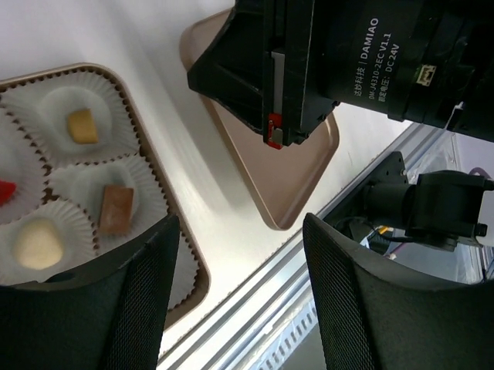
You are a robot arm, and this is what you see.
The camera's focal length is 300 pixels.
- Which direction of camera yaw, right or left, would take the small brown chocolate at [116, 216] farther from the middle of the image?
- Right
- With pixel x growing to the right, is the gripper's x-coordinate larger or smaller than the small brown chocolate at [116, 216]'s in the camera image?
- Larger
